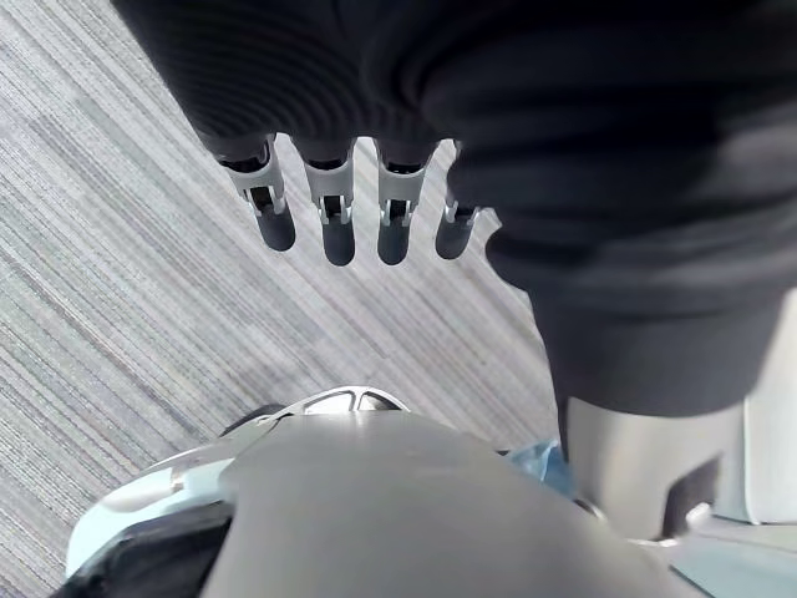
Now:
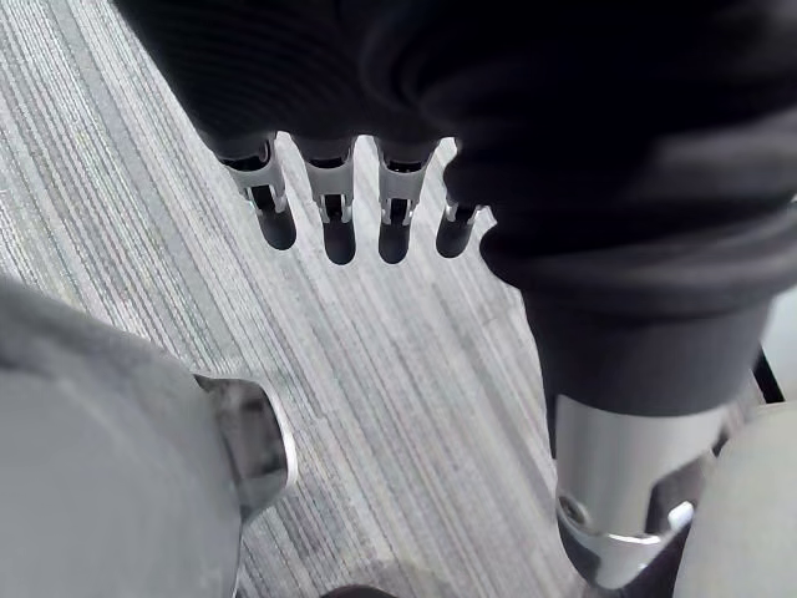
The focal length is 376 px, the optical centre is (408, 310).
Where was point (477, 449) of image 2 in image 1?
[491, 347]
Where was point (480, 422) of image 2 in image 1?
[489, 330]
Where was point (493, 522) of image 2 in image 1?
[512, 388]
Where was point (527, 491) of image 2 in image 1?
[531, 364]
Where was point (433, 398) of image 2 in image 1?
[454, 324]
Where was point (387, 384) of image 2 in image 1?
[423, 324]
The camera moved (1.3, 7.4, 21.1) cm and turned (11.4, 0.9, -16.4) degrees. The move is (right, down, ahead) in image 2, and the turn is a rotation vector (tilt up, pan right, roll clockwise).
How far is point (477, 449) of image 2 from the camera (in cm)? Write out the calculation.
In image 1: (491, 347)
Lens distortion: small
Corrected for the turn = (491, 347) rotated by (-11.4, -0.9, 16.4) degrees = (463, 446)
Disparity in x = 463 - 477 = -14 px
Pixels from centre = 463 - 408 = 55 px
Depth = (focal length * move right - pixels from centre * move ahead) / disparity = (376 * 1.3 - 55 * 21.1) / (-14) = (488.8 - 1160.5) / (-14) = -671.7 / (-14) = 48.0 cm
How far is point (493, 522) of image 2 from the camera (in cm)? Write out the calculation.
In image 1: (512, 388)
Lens distortion: small
Corrected for the turn = (512, 388) rotated by (-11.4, -0.9, 16.4) degrees = (474, 497)
Disparity in y = 497 - 522 = -25 px
Pixels from centre = 497 - 310 = 187 px
Depth = (focal length * move down - pixels from centre * move ahead) / disparity = (376 * 7.4 - 187 * 21.1) / (-25) = (2782.4 - 3945.7) / (-25) = -1163.3 / (-25) = 46.5 cm
